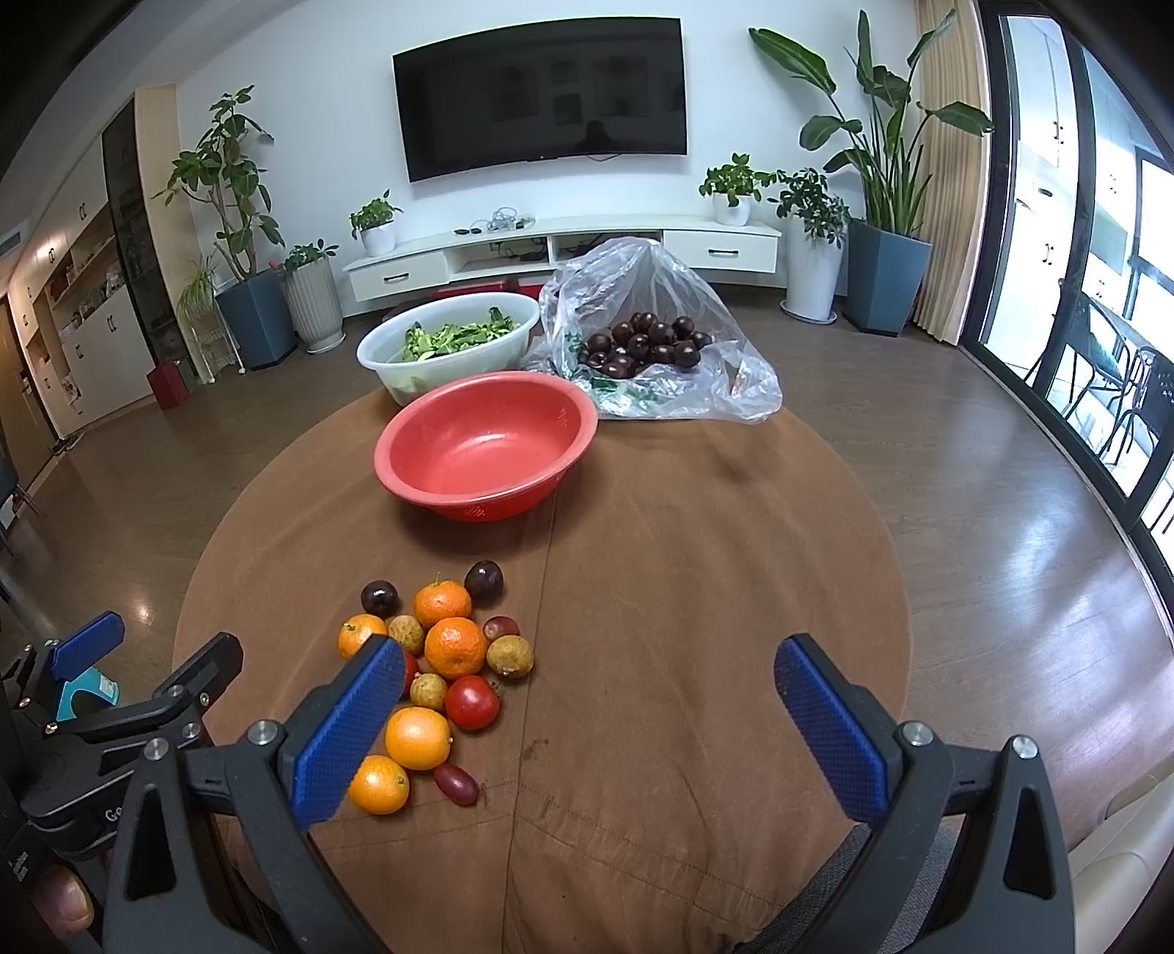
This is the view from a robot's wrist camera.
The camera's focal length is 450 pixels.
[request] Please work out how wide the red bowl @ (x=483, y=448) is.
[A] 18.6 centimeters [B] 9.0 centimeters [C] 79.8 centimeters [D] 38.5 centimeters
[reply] A
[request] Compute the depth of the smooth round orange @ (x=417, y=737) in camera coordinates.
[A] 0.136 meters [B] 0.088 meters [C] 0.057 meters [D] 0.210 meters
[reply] D
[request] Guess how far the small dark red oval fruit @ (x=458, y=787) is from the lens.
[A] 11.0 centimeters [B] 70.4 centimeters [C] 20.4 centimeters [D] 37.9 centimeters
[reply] C
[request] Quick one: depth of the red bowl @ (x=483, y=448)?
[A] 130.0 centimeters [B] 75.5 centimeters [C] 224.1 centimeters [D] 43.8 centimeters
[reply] D
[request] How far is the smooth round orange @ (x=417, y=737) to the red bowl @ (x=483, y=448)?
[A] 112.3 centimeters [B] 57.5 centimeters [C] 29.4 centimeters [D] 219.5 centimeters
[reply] C
